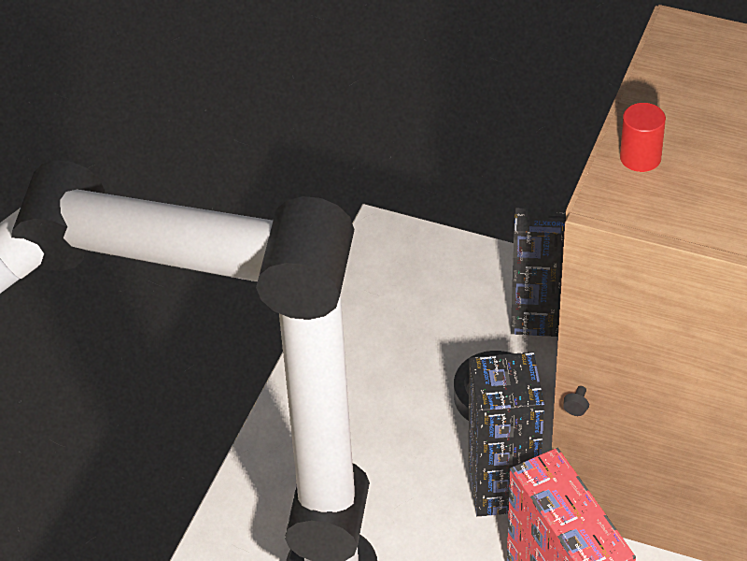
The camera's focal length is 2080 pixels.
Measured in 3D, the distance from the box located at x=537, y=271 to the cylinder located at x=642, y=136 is 0.48 m.
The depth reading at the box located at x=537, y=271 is 2.48 m.
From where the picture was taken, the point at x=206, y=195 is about 3.78 m away.
